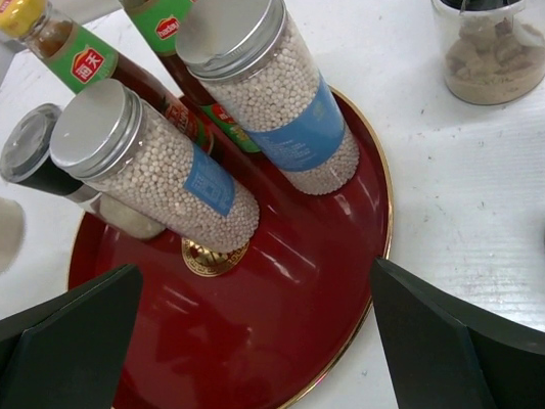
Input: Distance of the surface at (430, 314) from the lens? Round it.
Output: 4 inches
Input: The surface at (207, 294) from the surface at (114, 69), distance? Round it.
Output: 7 inches
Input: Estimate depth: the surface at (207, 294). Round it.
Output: 13 inches
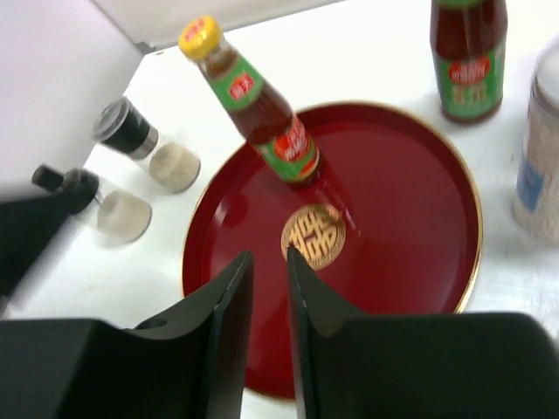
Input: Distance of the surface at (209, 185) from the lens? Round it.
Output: 17 inches
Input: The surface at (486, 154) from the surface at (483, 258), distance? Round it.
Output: 4 inches
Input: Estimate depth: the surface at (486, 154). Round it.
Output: 12 inches
